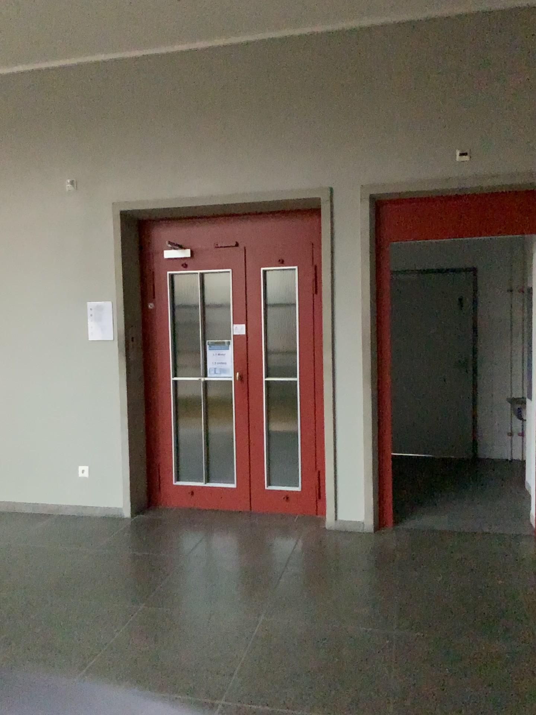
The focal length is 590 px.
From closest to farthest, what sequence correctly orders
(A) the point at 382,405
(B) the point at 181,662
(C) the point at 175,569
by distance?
(B) the point at 181,662, (C) the point at 175,569, (A) the point at 382,405

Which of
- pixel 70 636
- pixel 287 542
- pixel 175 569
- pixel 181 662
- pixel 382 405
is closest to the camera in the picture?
pixel 181 662

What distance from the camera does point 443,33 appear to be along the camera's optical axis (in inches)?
157

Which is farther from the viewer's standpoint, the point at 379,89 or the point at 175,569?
the point at 379,89

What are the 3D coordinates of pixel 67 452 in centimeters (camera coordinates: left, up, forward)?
(162, -83, 480)

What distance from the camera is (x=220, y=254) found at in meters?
4.69

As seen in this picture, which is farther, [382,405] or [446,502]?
[446,502]

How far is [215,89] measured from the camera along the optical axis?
4383 mm

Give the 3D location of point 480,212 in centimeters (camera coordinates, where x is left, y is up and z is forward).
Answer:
(-147, 94, 407)

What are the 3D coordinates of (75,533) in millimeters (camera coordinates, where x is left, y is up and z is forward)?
(1376, -1320, 4254)

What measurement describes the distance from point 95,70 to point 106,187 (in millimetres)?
891

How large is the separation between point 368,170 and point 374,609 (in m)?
2.81

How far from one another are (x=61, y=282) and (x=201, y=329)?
46.3 inches

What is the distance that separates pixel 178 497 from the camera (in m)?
4.86

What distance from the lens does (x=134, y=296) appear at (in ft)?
15.9

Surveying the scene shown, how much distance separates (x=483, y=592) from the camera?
10.7 ft

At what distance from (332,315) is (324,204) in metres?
0.81

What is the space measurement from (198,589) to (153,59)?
12.3 ft

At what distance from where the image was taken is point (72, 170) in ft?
15.3

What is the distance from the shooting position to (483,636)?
2.81 metres

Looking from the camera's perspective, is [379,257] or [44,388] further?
[44,388]

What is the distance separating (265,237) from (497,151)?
174 cm

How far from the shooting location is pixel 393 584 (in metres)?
3.38
